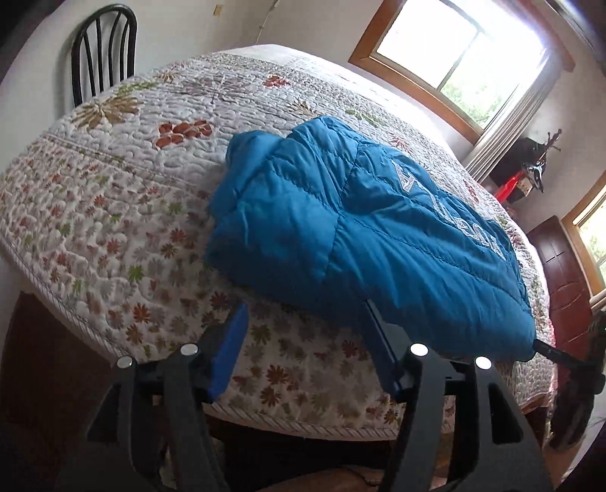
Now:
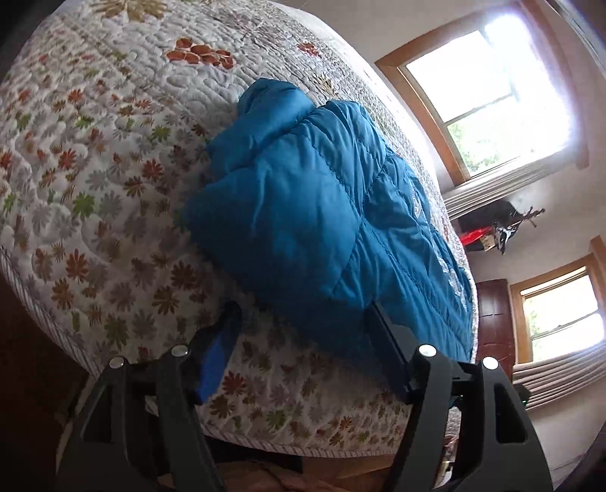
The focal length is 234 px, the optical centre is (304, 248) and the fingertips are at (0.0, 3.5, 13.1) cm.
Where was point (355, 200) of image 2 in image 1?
[328, 201]
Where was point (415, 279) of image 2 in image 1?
[414, 244]
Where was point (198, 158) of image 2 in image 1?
[209, 215]
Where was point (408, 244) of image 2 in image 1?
[397, 217]
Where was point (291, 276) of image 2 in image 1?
[287, 274]
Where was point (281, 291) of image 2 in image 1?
[287, 289]
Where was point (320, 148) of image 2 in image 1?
[284, 173]
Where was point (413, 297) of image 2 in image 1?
[415, 260]
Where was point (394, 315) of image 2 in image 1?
[396, 279]
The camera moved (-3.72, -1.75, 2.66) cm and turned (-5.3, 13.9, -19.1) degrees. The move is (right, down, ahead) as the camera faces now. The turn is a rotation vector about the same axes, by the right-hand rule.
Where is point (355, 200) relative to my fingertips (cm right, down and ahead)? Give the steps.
In image 1: (328, 201)
Lens distortion: small
Corrected for the turn = (328, 201) rotated by (5.3, -13.9, 19.1) degrees = (290, 180)
Disparity in x = 290 - 355 = -65 px
Pixels from centre = 290 - 304 = -14 px
Depth = (focal length * move right - pixels from centre * move ahead) / disparity = (234 * (-3.72) - (-14) * 2.66) / (-65) = (-870.48 - (-37.24)) / (-65) = -833.24 / (-65) = 12.8 cm
Right of the camera = (x - centre x) * depth / focal length = (355 - 304) * 12.8 / 234 = 2.8 cm
Down from the camera = (y - centre y) * depth / focal length = (200 - 248) * 12.8 / 234 = -2.6 cm
From the fingertips = (right, down, depth) - fingertips = (2.8, -2.6, 12.8) - (0.0, 3.5, 13.1) = (2.8, -6.1, -0.3) cm
Between the fingers? no
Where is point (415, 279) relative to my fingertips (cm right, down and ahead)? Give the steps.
In image 1: (414, 244)
Lens distortion: small
Corrected for the turn = (414, 244) rotated by (5.3, -13.9, 19.1) degrees = (351, 248)
Disparity in x = 351 - 415 = -64 px
Pixels from centre = 351 - 304 = 47 px
Depth = (focal length * move right - pixels from centre * move ahead) / disparity = (234 * (-3.72) - 47 * 2.66) / (-64) = (-870.48 - 125.02) / (-64) = -995.5 / (-64) = 15.6 cm
Right of the camera ≈ 8.2 cm
Down from the camera ≈ 2.2 cm
From the fingertips = (right, down, depth) - fingertips = (8.2, 2.2, 15.6) - (0.0, 3.5, 13.1) = (8.2, -1.3, 2.5) cm
Between the fingers? no
